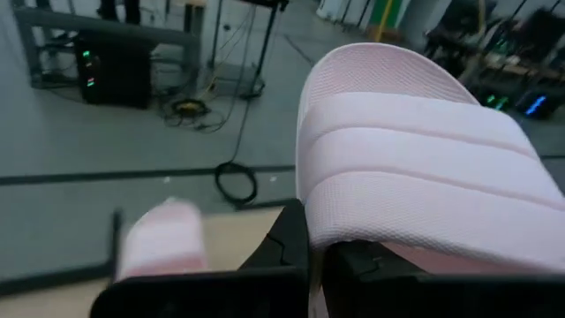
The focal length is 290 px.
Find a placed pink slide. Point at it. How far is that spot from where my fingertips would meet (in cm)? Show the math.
Where the fingertips would meet: at (311, 211), depth ≈ 11.0 cm
Placed pink slide: at (161, 238), depth ≈ 32.8 cm
Ahead = object depth - fingertip depth = 32.8 - 11.0 = 21.8 cm
Right of the fingertips ≈ -15.3 cm
Down from the fingertips ≈ 7.0 cm
Total distance = √(ahead² + right² + down²) = √(21.8² + (-15.3)² + 7.0²) = 27.5 cm
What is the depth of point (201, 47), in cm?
259.1
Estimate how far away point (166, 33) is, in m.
2.281
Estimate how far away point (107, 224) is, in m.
1.487
